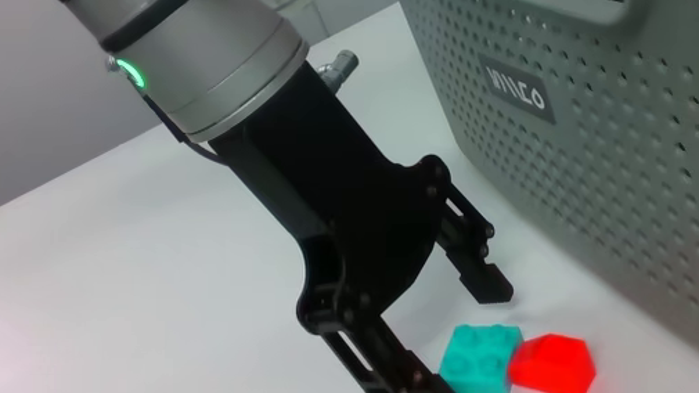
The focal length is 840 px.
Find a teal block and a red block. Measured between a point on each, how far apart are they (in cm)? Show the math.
Teal block: at (479, 353), depth ≈ 35.9 cm
Red block: at (552, 364), depth ≈ 33.8 cm
Gap in the image plane ≈ 2.7 cm
Depth gap = 35.9 − 33.8 = 2.1 cm
Distance = √(gap in the image plane² + depth gap²) = √(2.7² + 2.1²) = 3.4 cm
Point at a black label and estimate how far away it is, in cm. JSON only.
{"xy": [519, 87], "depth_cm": 34.3}
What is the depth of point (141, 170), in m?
0.66
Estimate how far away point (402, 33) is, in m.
0.70
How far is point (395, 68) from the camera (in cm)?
65.1
